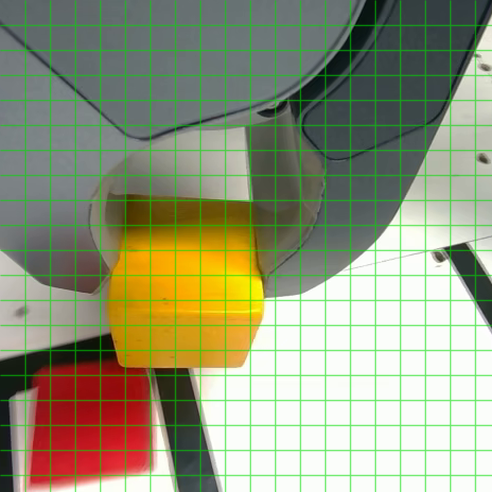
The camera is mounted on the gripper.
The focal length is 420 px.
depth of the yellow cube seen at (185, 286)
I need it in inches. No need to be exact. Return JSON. {"answer_in": 4}
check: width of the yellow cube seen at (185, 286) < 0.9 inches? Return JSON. {"answer": false}
